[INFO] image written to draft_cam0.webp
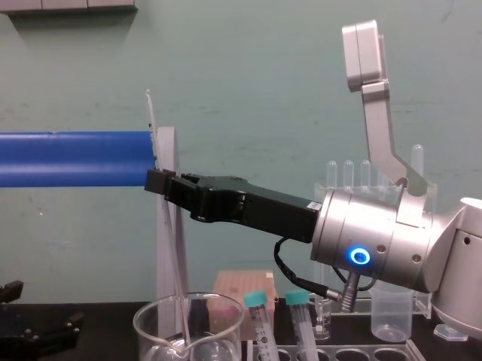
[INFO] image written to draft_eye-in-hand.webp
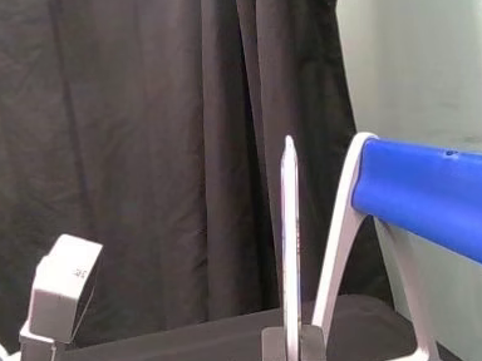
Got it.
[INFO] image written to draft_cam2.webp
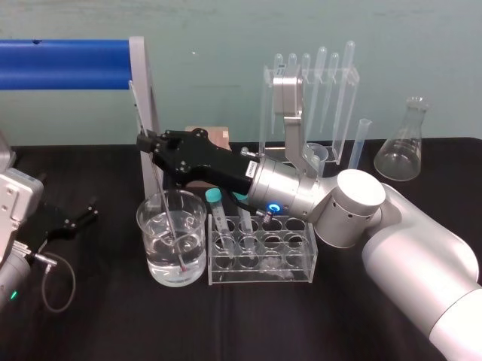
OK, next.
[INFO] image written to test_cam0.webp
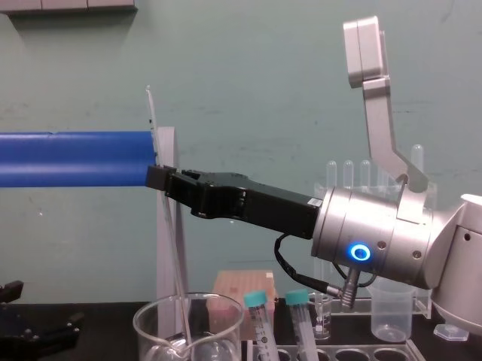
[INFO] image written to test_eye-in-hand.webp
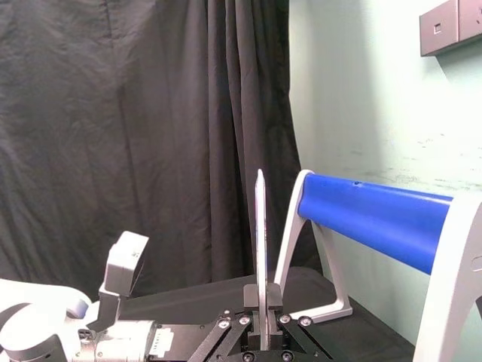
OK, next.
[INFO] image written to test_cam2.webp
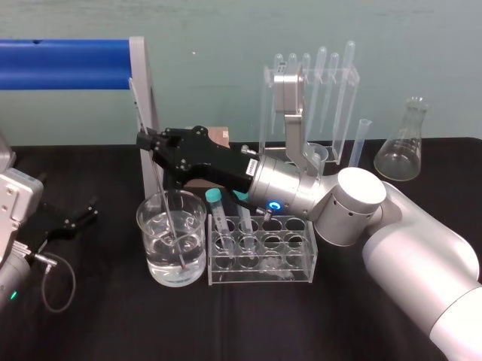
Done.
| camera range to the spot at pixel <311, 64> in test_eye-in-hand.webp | 111.1 centimetres |
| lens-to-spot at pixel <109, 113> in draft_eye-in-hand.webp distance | 115.4 centimetres |
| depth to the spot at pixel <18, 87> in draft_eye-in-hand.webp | 117.3 centimetres |
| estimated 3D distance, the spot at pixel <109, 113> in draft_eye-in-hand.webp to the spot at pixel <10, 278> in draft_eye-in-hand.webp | 48.7 centimetres |
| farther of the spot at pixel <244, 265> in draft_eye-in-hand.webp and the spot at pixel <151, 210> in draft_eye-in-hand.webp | the spot at pixel <151, 210> in draft_eye-in-hand.webp |
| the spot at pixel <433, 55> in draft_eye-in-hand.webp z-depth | 93.0 centimetres |
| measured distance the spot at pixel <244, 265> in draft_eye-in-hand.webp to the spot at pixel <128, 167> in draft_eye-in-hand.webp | 37.2 centimetres |
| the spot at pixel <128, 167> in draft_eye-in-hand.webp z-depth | 116.6 centimetres |
